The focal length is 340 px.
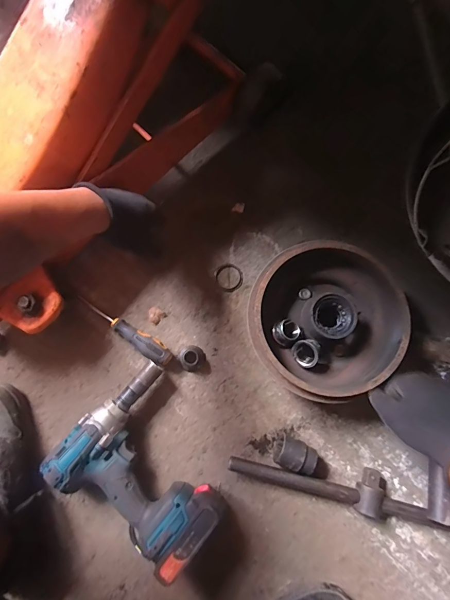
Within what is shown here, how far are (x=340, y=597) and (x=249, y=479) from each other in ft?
0.597

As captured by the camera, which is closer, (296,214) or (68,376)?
(68,376)

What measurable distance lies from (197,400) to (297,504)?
213mm

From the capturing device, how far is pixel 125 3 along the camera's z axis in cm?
36.6

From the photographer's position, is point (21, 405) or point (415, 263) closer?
point (21, 405)

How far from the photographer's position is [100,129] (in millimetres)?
448

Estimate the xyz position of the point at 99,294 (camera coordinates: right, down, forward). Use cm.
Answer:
(-21.0, -0.9, 57.6)

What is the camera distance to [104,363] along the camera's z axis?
55.7cm

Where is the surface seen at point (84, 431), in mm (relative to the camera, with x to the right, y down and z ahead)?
(-195, 183, 478)

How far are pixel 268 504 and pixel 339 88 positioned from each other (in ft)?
2.133

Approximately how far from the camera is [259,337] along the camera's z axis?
0.482m

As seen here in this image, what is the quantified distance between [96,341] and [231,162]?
15.58 inches

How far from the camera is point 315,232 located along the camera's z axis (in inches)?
24.29

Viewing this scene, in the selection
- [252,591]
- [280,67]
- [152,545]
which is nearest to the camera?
[152,545]

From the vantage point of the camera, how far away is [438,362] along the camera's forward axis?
52.8 cm

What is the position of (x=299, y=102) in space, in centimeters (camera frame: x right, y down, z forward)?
(12.5, -33.1, 57.6)

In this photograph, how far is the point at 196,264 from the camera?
60.3 cm

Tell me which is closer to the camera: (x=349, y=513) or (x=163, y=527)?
(x=163, y=527)

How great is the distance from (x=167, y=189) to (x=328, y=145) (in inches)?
11.29

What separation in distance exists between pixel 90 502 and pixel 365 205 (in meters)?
0.652

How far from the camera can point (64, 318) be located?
55.5 cm

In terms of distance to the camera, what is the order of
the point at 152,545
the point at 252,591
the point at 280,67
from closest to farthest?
1. the point at 152,545
2. the point at 252,591
3. the point at 280,67

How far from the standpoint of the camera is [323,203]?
0.602 metres
